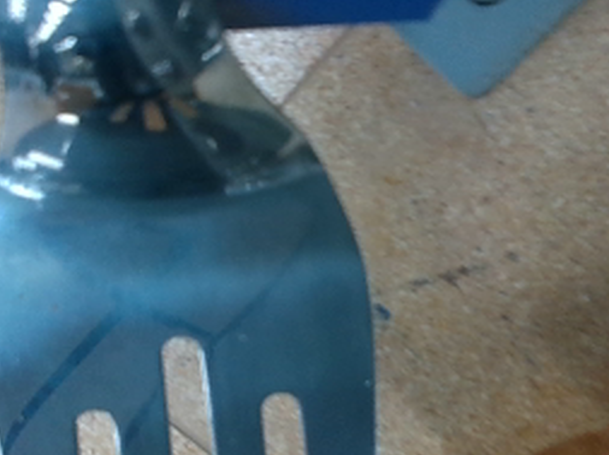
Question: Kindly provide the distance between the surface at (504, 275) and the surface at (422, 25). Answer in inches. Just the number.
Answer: 3.7

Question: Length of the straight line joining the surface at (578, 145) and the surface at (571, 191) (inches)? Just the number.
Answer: 0.4

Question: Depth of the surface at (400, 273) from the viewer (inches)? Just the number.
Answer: 7.3

